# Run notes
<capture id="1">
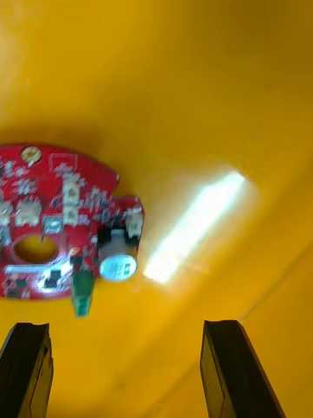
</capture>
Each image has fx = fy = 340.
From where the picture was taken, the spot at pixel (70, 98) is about 4.9 in away.
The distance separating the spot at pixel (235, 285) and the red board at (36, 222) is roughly 4.6 in.
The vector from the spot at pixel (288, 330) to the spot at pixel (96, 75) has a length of 6.4 in.
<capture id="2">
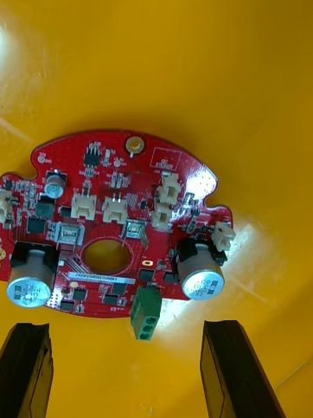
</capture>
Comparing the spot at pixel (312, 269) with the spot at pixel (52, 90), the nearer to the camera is the spot at pixel (52, 90).
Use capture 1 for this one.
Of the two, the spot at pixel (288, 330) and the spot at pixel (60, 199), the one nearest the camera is the spot at pixel (60, 199).
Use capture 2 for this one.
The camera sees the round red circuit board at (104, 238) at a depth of 5.2 in.
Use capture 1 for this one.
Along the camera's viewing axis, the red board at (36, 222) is 5.3 in out.
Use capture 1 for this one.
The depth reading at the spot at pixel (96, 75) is 4.8 in.
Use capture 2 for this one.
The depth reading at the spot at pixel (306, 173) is 5.6 in.
